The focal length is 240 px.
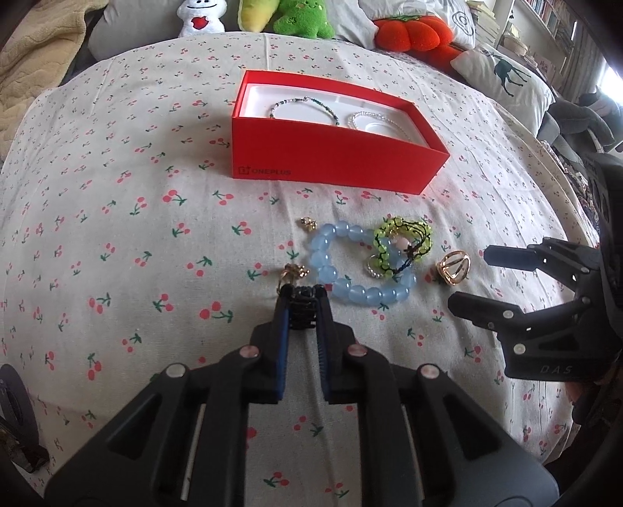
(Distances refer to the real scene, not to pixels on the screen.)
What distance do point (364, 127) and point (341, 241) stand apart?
11.0cm

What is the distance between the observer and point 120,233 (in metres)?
0.130

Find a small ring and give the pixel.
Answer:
(290,273)

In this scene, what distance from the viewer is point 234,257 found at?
0.140m

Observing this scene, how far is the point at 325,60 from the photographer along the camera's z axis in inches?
12.27

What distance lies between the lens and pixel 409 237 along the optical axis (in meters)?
0.175

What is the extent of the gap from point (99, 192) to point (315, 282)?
0.188 m

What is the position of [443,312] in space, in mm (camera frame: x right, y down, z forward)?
(102, 48, 145)

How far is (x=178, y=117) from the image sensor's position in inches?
8.07

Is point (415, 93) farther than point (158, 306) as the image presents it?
Yes

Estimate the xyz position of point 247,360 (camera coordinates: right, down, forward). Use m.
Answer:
(-0.017, 0.037, 0.070)

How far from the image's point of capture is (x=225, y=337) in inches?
4.58

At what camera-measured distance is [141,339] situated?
10.5 cm

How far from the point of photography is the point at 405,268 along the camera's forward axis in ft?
0.509

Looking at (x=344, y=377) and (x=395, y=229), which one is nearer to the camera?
(x=344, y=377)

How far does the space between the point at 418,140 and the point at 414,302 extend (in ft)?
0.496

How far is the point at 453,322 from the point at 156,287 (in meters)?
0.197

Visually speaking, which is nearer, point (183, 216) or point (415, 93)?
point (183, 216)
